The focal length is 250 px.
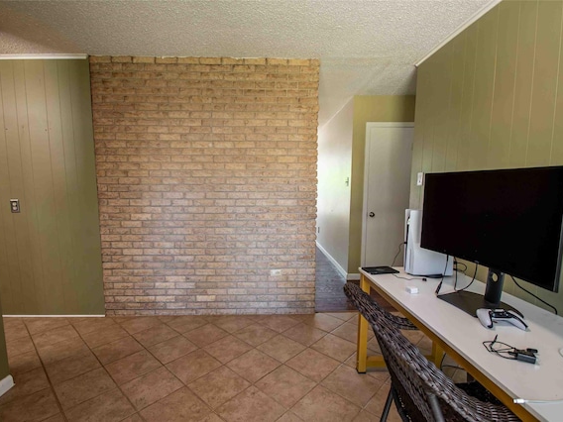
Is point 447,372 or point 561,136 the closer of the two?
point 561,136

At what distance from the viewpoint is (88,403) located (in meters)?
1.58

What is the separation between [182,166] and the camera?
2614 mm

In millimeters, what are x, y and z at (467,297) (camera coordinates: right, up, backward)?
(1011, -474, -1430)

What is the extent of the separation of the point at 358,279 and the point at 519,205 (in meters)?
2.87

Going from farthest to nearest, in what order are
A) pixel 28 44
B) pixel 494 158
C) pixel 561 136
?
pixel 28 44
pixel 494 158
pixel 561 136

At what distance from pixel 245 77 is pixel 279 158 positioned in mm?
897

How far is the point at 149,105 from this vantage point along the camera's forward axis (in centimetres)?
254

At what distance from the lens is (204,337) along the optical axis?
2.34m

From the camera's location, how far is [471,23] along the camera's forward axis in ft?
6.49

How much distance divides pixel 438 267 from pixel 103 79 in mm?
3427

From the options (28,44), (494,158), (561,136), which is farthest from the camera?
(28,44)

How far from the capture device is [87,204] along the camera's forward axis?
257 centimetres

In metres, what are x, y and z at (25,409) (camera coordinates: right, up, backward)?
(-1.61, -1.24, -1.53)

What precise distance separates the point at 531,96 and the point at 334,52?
5.27ft

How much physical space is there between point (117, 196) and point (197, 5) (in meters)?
1.90

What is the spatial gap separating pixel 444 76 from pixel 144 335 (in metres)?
3.60

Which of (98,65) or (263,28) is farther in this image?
(98,65)

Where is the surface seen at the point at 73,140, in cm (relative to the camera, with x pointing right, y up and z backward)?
(-212, 72, -250)

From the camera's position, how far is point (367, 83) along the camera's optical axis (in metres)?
3.23

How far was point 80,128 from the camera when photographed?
2500mm

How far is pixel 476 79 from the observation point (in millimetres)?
1942
